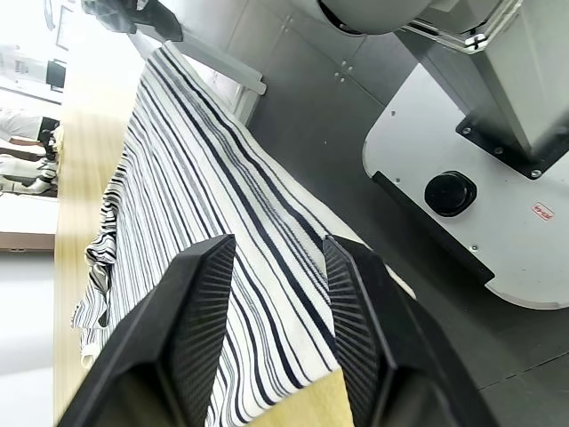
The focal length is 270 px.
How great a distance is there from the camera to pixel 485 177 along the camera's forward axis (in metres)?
0.450

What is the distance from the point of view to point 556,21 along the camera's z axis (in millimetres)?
209

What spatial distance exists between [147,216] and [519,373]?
0.790m

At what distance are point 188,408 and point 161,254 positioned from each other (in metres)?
0.188

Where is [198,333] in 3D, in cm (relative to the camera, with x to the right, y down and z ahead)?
(-2.1, 2.5, 6.6)

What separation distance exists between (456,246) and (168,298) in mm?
531

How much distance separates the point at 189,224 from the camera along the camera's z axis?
0.197m

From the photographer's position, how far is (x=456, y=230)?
477mm

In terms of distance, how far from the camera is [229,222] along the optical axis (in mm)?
163

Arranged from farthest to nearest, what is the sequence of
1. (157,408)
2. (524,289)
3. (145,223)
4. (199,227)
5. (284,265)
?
(524,289) > (145,223) > (199,227) > (284,265) > (157,408)

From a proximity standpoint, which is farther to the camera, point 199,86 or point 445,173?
point 445,173

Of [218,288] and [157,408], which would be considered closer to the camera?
[157,408]

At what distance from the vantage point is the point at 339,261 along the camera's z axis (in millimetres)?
84

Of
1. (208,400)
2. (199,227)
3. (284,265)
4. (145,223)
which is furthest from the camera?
(145,223)

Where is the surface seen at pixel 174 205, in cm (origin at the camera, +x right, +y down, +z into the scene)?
(-9.0, -1.9, 21.7)

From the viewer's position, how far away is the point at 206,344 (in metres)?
0.071

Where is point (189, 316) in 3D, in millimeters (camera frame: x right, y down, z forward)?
(-22, 20, 61)

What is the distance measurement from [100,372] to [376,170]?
0.623 metres

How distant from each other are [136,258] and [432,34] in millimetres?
333

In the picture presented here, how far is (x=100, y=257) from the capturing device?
33.1 cm

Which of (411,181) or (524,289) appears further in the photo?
(411,181)

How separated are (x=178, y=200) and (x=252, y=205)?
90 millimetres

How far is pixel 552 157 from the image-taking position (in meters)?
0.392
